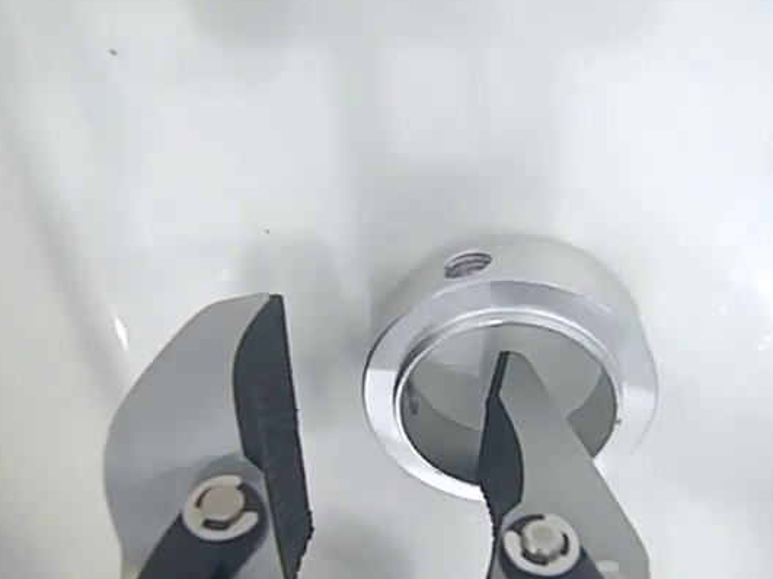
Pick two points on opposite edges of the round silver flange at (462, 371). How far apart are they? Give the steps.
True size ~ 4.7 cm
Edge pixels: (364, 401), (639, 319)
Apparent size = sqrt((639 - 364)**2 + (401 - 319)**2) = 287 px
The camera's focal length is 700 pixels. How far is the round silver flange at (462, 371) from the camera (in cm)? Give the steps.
Distance = focal length * true size / apparent size = 700 * 4.7 / 287 = 11.5 cm
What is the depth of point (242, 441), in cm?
9.2
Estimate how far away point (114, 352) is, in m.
0.14
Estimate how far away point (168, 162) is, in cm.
11.3
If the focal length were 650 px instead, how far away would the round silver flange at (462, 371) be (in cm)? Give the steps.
Distance = focal length * true size / apparent size = 650 * 4.7 / 287 = 10.6 cm
